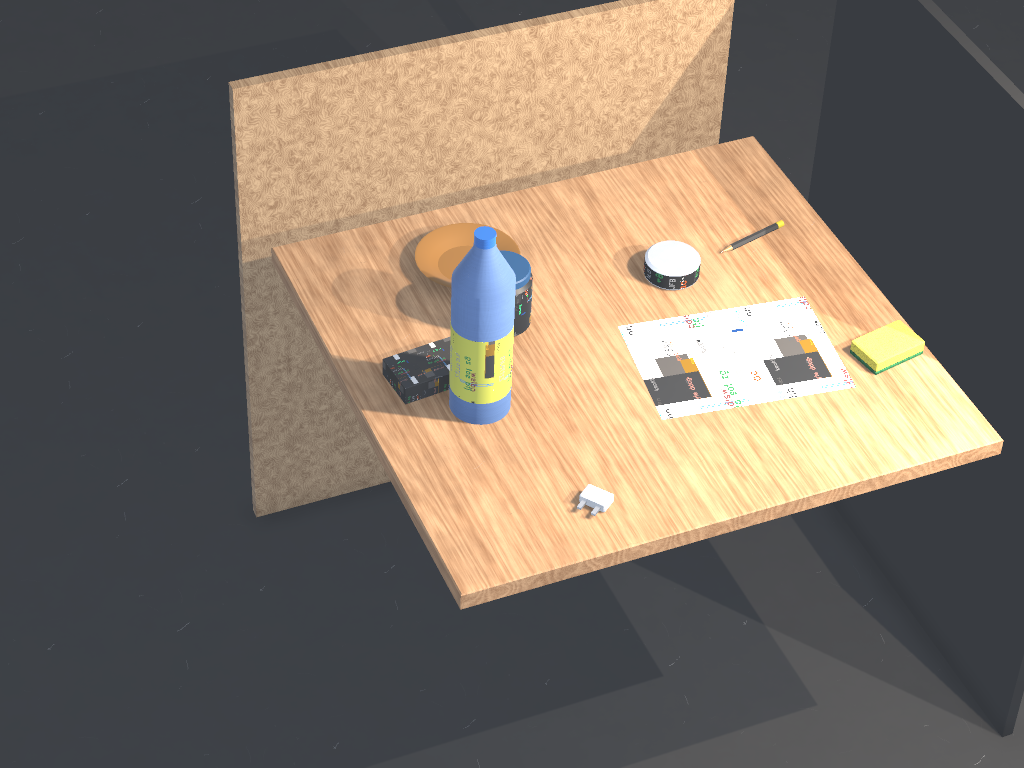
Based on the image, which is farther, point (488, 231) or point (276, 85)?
point (276, 85)

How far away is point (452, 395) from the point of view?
3.383m

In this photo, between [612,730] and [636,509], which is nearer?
[636,509]

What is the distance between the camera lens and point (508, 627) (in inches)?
159.35

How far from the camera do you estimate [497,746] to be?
3856 mm

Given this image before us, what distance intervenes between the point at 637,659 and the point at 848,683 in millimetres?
352

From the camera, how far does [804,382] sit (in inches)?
136.85

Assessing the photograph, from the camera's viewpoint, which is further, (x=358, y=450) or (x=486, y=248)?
(x=358, y=450)

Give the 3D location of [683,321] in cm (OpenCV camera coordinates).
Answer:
(25.6, -9.3, 356.9)

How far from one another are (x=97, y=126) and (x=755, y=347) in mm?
2034

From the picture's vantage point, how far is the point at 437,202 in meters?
3.918

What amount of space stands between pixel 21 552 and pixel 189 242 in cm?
88.9

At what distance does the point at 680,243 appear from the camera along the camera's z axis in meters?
3.651

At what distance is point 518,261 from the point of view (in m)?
3.495

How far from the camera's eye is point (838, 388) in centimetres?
346.9

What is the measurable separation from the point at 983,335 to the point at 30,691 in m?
1.634

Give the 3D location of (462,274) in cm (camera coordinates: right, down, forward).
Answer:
(-6.7, -14.8, 323.8)
